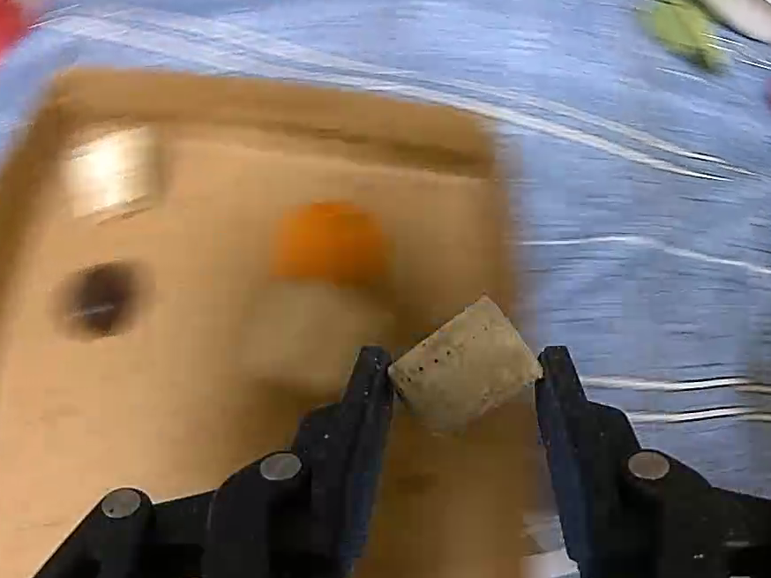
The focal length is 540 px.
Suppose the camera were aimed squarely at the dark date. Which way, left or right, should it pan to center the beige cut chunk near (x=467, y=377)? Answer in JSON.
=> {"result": "right"}
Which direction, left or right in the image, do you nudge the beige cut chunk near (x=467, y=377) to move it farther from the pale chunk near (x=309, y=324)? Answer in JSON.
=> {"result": "right"}
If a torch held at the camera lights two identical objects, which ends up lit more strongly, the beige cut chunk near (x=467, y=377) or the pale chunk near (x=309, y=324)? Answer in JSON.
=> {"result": "the beige cut chunk"}
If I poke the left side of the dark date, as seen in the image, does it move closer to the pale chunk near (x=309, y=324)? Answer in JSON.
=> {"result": "yes"}
